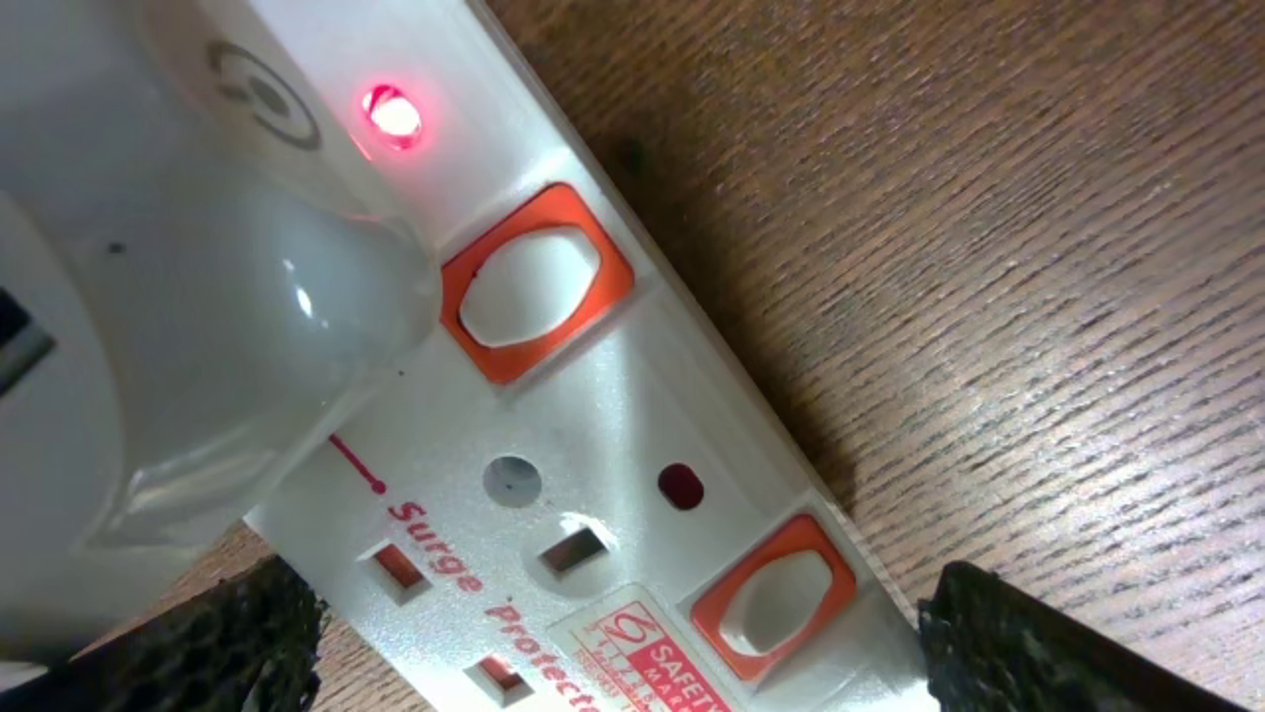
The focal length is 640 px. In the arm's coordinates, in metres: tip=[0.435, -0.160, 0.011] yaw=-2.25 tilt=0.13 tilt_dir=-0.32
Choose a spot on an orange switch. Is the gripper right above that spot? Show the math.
Orange switch: pixel (787, 586)
Where the gripper would land: (625, 589)
Offset right in the image ≈ 0.023 m
Offset up in the image ≈ 0.005 m
Image right, in the arm's axes = (cos(yaw), sin(yaw)) = (cos(-2.25), sin(-2.25)) = (-0.628, -0.778)
Image up, in the arm's axes = (-sin(yaw), cos(yaw)) = (0.778, -0.628)
Move = offset right × image right + offset up × image up = 0.023 × (-0.628, -0.778) + 0.005 × (0.778, -0.628) = (-0.011, -0.021) m
Target = tip + move = (0.435, -0.160) + (-0.011, -0.021) = (0.424, -0.181) m
Length of the move = √((-0.011)² + (-0.021)²) = 0.024 m
Lined up (within 0.02 m)? 0.024 ≥ 0.02, so no
